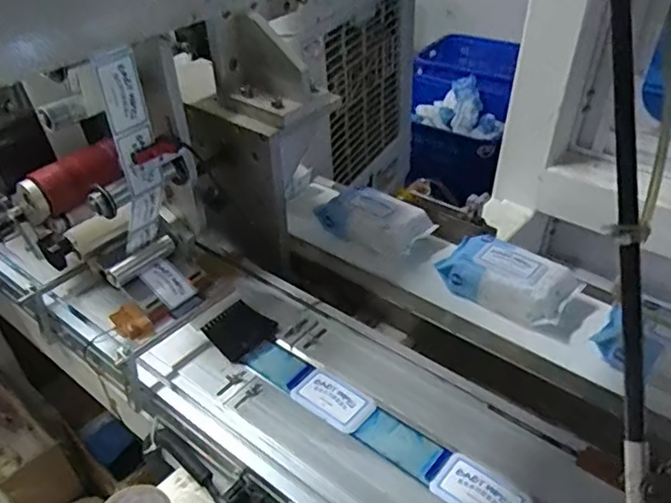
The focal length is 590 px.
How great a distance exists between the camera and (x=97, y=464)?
1.249 meters

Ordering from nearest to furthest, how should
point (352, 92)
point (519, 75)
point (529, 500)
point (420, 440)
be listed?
point (529, 500)
point (420, 440)
point (519, 75)
point (352, 92)

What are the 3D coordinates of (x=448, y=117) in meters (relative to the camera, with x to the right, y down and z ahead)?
(0.451, -0.535, 2.436)

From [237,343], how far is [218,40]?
0.402 m

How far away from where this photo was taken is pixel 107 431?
4.122ft

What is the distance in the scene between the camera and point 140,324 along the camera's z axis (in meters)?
0.778

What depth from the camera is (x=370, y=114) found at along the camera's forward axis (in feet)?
5.412

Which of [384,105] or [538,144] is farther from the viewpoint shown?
[384,105]

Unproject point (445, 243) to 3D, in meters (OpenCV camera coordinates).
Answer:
(0.178, -0.012, 0.965)

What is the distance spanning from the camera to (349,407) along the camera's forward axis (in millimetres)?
680

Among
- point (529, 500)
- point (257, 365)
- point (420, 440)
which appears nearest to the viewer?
point (529, 500)

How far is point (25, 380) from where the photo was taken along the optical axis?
1.384 meters

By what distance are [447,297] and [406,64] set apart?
104.6cm

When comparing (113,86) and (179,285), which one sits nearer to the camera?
(113,86)

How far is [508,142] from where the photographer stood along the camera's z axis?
1.116 m

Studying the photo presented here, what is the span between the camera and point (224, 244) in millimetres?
865

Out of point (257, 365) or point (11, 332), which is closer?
point (257, 365)

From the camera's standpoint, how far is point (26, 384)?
138.6 cm

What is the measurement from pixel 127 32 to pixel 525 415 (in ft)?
1.867

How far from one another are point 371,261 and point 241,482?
0.422m

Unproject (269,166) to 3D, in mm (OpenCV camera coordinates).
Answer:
(-91, -116, 828)

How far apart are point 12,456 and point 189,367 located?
0.967m

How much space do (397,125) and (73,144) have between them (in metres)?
1.222
